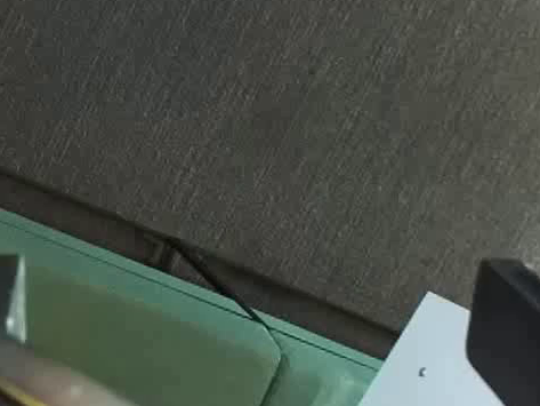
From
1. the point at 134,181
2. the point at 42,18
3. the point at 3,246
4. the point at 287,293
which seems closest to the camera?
the point at 3,246

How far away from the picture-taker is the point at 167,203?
125.2 cm

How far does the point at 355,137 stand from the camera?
1.328m

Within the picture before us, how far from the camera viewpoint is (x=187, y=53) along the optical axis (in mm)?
1203

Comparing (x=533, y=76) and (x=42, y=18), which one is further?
(x=533, y=76)

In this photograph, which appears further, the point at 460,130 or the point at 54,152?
the point at 460,130

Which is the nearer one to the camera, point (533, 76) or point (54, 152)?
point (54, 152)

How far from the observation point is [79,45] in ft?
3.762

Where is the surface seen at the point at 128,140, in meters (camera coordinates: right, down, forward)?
(-0.205, -0.091, 1.206)

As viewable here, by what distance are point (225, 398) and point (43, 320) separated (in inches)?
8.25

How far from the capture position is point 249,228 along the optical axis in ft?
4.292

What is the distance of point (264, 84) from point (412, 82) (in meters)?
0.233

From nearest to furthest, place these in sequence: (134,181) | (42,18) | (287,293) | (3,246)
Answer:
1. (3,246)
2. (42,18)
3. (134,181)
4. (287,293)

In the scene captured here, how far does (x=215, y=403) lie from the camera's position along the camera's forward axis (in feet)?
2.862

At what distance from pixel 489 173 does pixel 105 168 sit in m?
0.612

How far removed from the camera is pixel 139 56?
118.0cm

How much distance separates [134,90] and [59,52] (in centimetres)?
12.1

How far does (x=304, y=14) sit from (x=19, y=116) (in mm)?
439

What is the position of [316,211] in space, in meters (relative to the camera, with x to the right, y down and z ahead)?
(0.068, 0.012, 1.340)

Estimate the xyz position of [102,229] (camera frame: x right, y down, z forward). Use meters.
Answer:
(-0.246, 0.040, 1.222)

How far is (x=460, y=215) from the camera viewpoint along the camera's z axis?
142.6cm

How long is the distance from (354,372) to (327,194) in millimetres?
444

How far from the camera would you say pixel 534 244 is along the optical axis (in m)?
1.484
